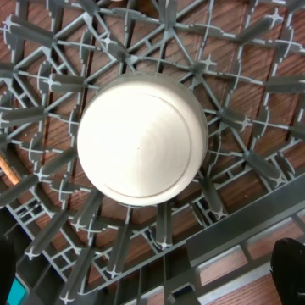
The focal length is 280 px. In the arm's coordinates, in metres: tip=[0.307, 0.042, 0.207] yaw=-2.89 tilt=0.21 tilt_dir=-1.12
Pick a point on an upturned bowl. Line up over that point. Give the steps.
Upturned bowl: pixel (141, 140)
Spot straight below the gripper: (150, 164)
Gap right in the image ≈ -0.006 m
Gap up in the image ≈ 0.019 m
Image right, in the arm's axes = (cos(yaw), sin(yaw)) = (cos(-2.89), sin(-2.89)) = (-0.969, -0.249)
Image up, in the arm's axes = (-sin(yaw), cos(yaw)) = (0.249, -0.969)
Move = gap right × image right + gap up × image up = -0.006 × (-0.969, -0.249) + 0.019 × (0.249, -0.969) = (0.011, -0.017) m
Goal = tip + move = (0.307, 0.042) + (0.011, -0.017) = (0.318, 0.025) m
Length of the move = √(0.011² + (-0.017)²) = 0.02025 m
Lined up before the move (within 0.02 m)? 0.02025 ≥ 0.02, so no
